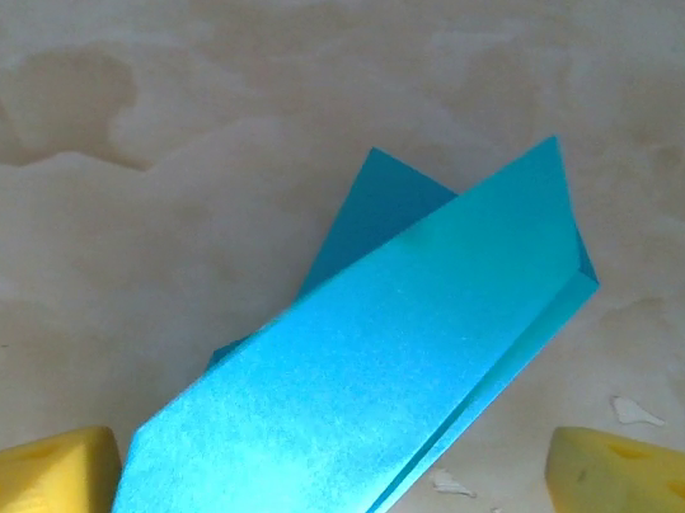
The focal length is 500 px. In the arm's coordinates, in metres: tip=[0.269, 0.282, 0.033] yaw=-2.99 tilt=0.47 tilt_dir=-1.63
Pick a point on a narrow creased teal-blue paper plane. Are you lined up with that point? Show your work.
Narrow creased teal-blue paper plane: pixel (357, 386)
Spot straight below the gripper: (335, 453)
Offset right in the image: about 0.001 m
Offset up in the image: about 0.016 m
Image right, in the arm's axes = (cos(yaw), sin(yaw)) = (cos(-2.99), sin(-2.99)) = (-0.989, -0.151)
Image up, in the arm's axes = (-sin(yaw), cos(yaw)) = (0.151, -0.989)
Move = offset right * image right + offset up * image up = 0.001 * (-0.989, -0.151) + 0.016 * (0.151, -0.989) = (0.001, -0.016) m
Goal = tip + move = (0.269, 0.282) + (0.001, -0.016) = (0.270, 0.266) m
Distance to move = sqrt(0.001^2 + (-0.016)^2) = 0.016 m
Lined up (within 0.02 m)? 0.016 < 0.02, so yes
